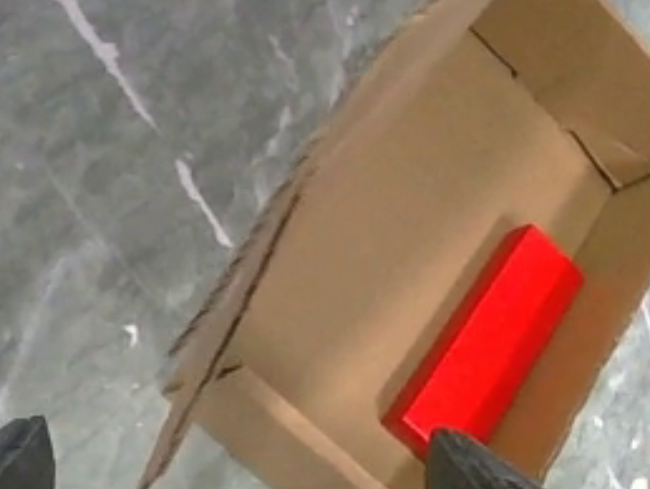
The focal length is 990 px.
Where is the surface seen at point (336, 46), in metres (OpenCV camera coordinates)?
(0.003, -0.066, 0.340)

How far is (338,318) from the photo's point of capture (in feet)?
1.03

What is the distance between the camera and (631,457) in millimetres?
360

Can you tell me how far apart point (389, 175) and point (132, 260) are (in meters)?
0.10

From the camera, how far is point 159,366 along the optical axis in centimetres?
28.4

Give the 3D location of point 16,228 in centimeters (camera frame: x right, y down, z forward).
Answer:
(-8.8, -0.5, 27.6)

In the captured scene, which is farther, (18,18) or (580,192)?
(580,192)

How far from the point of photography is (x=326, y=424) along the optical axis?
30.4 centimetres

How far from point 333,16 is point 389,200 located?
66mm

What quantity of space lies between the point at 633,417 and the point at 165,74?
0.21 meters

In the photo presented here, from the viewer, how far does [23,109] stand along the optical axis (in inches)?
11.20

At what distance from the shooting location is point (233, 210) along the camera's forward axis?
0.31 meters

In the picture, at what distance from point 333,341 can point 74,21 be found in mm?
126

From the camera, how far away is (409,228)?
1.098 ft

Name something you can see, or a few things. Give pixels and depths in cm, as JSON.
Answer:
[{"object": "box", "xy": [376, 255], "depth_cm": 32.7}]

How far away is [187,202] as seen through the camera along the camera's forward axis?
0.30 metres

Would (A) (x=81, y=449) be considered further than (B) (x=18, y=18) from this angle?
No

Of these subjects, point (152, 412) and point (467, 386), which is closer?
point (152, 412)
